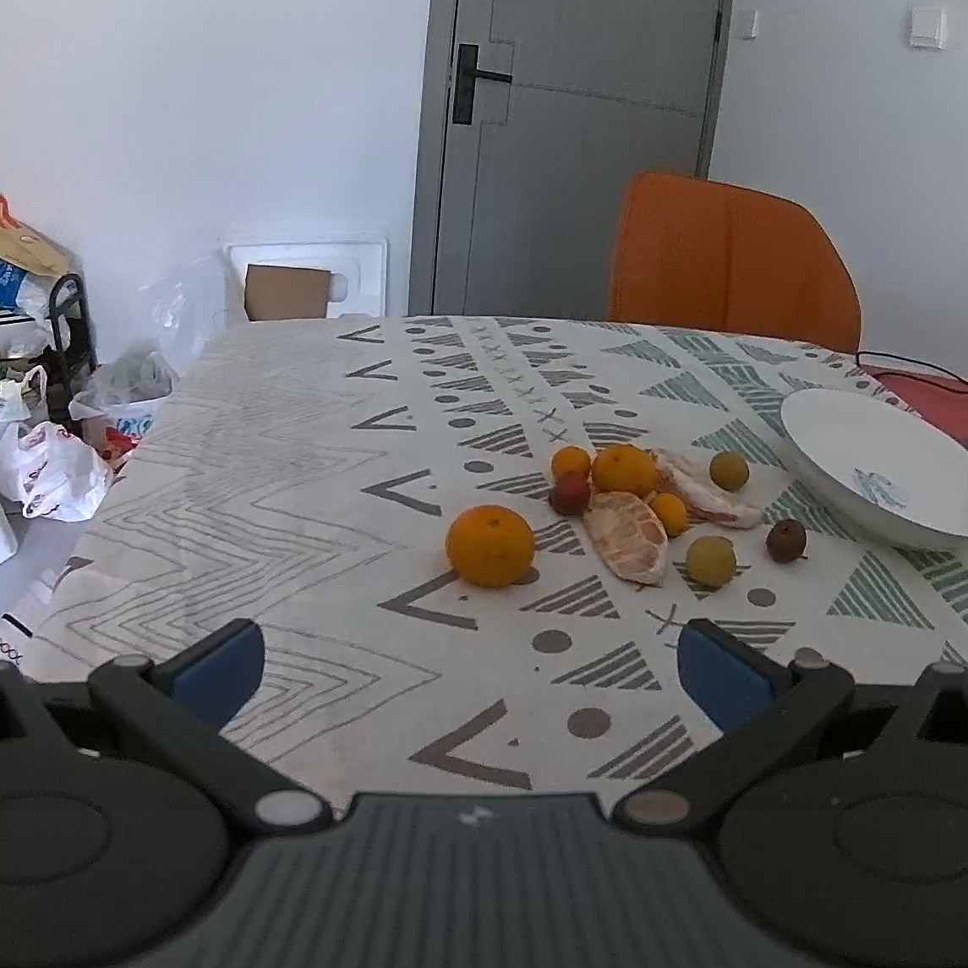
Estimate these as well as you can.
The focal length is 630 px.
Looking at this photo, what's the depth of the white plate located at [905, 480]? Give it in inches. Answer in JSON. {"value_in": 17.0}
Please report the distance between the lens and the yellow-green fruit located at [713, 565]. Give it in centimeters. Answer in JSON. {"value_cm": 31.9}
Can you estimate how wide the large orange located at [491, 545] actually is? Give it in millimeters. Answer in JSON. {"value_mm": 43}
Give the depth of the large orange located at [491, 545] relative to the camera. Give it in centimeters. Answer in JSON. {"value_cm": 29.9}
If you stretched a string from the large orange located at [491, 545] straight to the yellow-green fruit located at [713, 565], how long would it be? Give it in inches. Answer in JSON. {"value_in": 4.8}
